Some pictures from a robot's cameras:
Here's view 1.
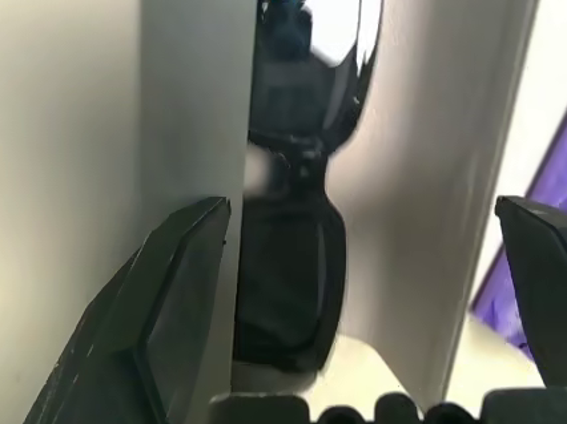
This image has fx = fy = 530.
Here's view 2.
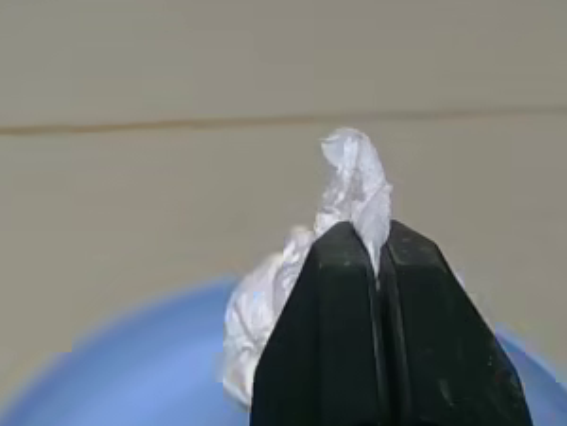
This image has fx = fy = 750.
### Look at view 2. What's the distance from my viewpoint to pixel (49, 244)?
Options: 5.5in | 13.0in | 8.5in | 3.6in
13.0in

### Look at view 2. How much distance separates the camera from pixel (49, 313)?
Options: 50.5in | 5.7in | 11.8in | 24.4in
11.8in

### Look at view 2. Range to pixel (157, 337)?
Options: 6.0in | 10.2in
10.2in

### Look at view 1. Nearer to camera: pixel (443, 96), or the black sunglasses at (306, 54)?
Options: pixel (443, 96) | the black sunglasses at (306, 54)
the black sunglasses at (306, 54)

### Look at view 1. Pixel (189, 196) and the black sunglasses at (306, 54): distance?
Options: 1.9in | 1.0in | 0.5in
1.9in

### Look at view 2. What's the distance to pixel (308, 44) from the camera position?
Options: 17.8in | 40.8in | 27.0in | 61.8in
17.8in

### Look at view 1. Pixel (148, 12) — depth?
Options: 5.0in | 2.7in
5.0in

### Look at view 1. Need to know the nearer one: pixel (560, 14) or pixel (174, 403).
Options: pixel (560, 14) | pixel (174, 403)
pixel (174, 403)

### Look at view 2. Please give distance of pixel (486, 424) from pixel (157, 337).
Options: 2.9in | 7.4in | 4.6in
7.4in

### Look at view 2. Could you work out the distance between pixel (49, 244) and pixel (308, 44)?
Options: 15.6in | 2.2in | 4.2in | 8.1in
8.1in

